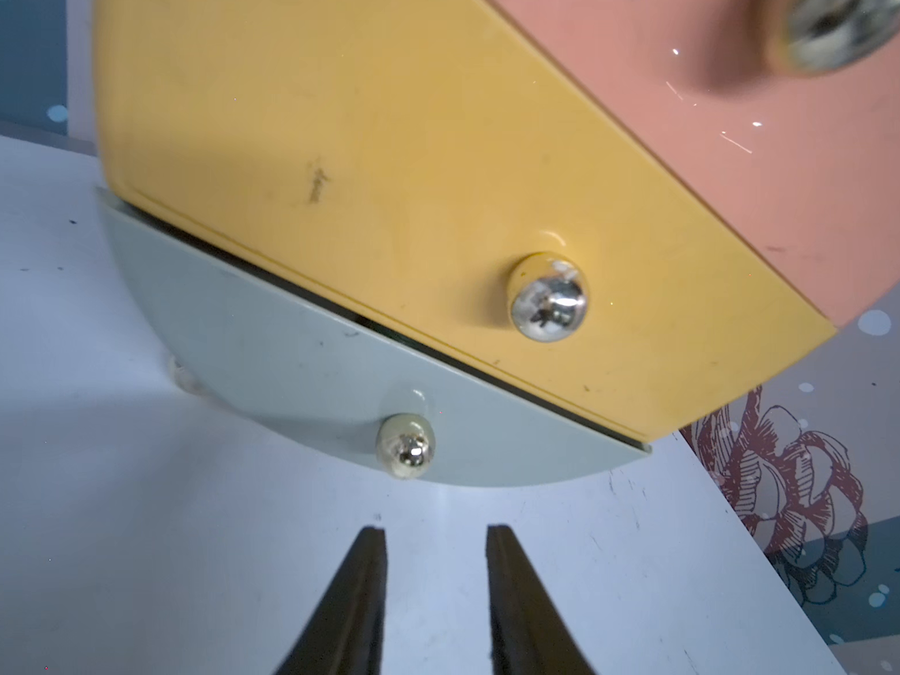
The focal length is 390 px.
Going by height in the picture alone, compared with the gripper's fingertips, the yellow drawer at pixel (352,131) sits higher.
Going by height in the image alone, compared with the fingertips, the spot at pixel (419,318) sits higher.
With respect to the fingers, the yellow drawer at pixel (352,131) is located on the left.
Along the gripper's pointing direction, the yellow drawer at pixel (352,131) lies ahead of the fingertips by 0.6 inches.
